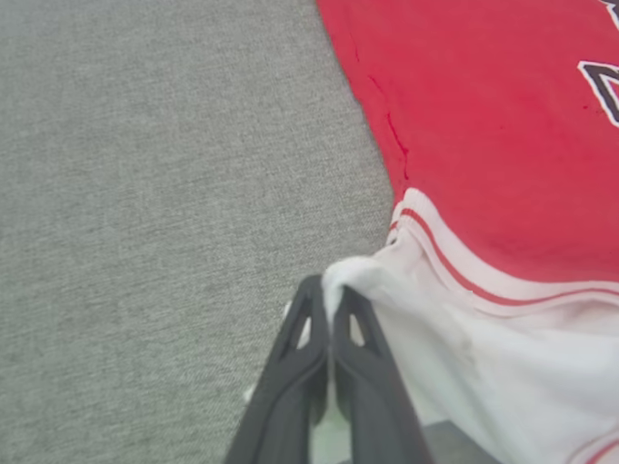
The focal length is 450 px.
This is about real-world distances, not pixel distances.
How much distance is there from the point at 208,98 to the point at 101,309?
10.0cm

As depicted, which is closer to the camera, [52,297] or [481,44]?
[52,297]

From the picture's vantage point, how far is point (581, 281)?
5.64 inches

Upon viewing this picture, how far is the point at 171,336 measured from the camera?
148 mm

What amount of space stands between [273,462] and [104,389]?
102 millimetres

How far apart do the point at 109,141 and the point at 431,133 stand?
5.20 inches

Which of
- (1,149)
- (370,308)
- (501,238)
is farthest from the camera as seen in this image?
(1,149)

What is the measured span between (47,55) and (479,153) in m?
0.209

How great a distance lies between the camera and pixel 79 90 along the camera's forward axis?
0.211m

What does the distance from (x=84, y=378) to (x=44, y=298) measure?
1.33 inches

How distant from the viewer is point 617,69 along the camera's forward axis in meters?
0.190

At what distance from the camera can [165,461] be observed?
0.428 feet

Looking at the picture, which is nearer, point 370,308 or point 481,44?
point 370,308

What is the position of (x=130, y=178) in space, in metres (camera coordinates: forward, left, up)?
(0.181, 0.069, 0.021)

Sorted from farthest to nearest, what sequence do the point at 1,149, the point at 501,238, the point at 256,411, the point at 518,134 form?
the point at 1,149 → the point at 518,134 → the point at 501,238 → the point at 256,411

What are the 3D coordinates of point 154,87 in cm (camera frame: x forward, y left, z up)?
(20.8, 6.8, 6.4)

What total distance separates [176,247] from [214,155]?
0.042m

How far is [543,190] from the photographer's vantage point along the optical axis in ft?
0.529

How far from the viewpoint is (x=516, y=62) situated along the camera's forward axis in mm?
196

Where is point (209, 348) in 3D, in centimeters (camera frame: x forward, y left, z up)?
(14.5, 3.2, -3.8)

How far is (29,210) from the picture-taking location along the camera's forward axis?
0.583 feet

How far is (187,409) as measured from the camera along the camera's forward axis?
0.137 m
